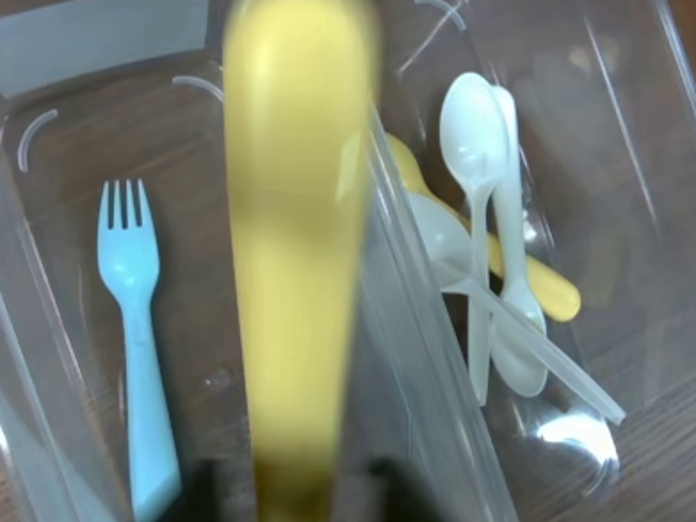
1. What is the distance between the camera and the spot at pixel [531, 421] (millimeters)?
~311 mm
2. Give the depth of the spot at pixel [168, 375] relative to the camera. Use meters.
~0.258 m
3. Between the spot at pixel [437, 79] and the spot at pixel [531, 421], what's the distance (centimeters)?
~18.7 cm
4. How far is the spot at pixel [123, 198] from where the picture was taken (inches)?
~10.2 in
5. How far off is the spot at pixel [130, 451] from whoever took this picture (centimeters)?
~24.8 cm
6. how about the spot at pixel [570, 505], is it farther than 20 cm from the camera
yes
